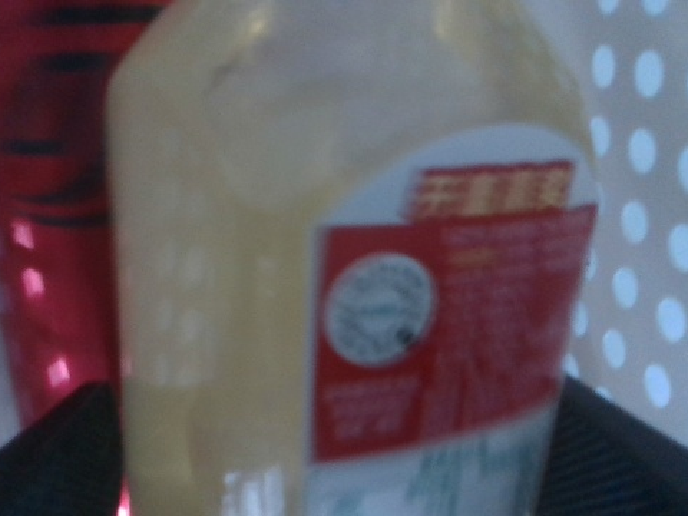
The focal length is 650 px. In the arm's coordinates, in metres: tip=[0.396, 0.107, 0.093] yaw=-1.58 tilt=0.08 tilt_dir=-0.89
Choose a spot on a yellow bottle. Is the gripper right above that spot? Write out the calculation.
Yellow bottle: at (294, 106)
Spot straight below the gripper: (324, 426)
Error right in the picture ≈ -0.001 m
Error up in the picture ≈ 0.054 m
Picture right, in the arm's axes = (cos(yaw), sin(yaw)) = (cos(-1.58), sin(-1.58)) = (-0.009, -1.000)
Picture up, in the arm's axes = (-sin(yaw), cos(yaw)) = (1.000, -0.009)
Move = error right × picture right + error up × picture up = -0.001 × (-0.009, -1.000) + 0.054 × (1.000, -0.009) = (0.054, 0.001) m
Target = tip + move = (0.396, 0.107) + (0.054, 0.001) = (0.450, 0.108) m
Length of the move = √(0.054² + 0.001²) = 0.054 m
Lined up (within 0.02 m)? 0.054 ≥ 0.02, so no
